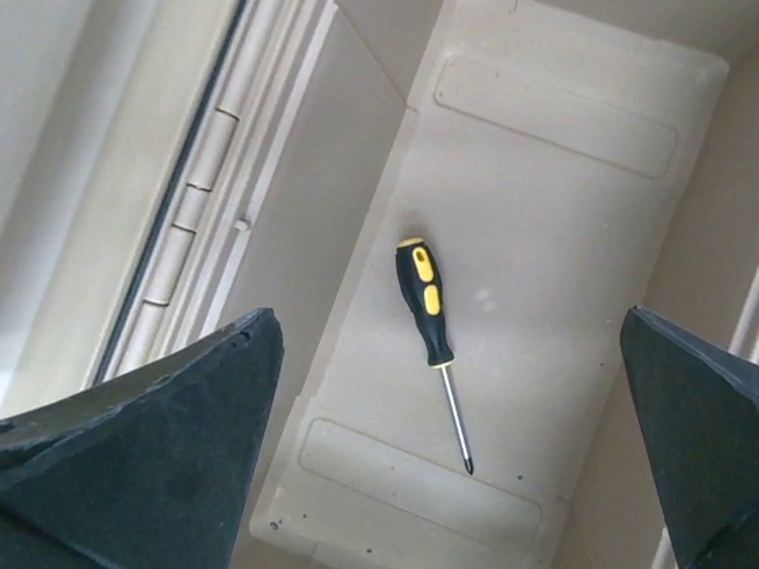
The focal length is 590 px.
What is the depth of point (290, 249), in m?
0.286
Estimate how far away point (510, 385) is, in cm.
38.5
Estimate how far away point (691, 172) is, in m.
0.383
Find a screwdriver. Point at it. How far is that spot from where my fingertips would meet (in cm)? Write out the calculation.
Where the fingertips would meet: at (452, 319), depth ~ 14.9 cm
Screwdriver: at (419, 274), depth ~ 36.8 cm
Forward = object depth - fingertip depth = 36.8 - 14.9 = 21.9 cm
Right of the fingertips ~ -2.3 cm
Down from the fingertips ~ -0.2 cm
Total distance = sqrt(forward**2 + right**2 + down**2) = sqrt(21.9**2 + (-2.3)**2 + (-0.2)**2) = 22.0 cm
